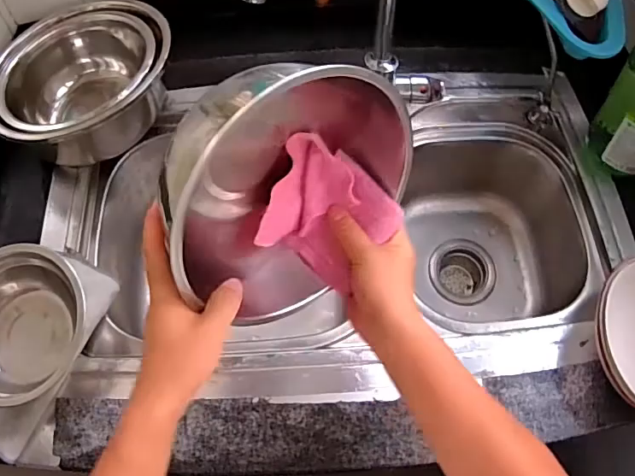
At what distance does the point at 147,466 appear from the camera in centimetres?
33.0

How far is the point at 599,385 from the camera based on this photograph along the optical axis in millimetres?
550

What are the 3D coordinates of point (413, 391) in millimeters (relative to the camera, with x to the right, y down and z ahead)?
(78, 121, 400)

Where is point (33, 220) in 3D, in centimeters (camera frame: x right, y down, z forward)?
(-39.4, -2.6, 65.7)

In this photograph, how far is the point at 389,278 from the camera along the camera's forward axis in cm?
41.8

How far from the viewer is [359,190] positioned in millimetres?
445

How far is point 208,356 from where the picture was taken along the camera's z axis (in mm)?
350

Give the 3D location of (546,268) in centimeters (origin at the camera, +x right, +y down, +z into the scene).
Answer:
(36.0, 4.5, 76.4)

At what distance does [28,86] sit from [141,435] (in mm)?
548

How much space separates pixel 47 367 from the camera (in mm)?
533

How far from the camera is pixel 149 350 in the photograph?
347 mm

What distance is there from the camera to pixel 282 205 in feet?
1.469

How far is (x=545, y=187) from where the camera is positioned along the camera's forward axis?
72.6 centimetres
